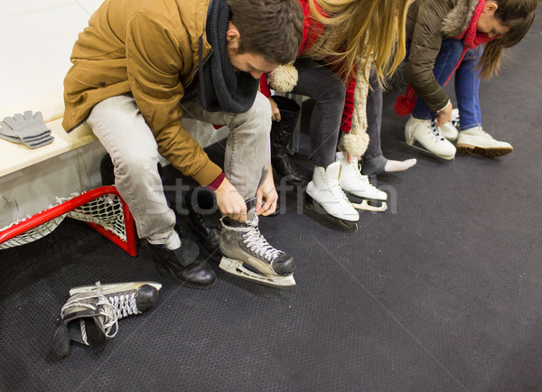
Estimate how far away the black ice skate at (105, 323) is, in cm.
103.1
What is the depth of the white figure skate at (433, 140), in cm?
179.5
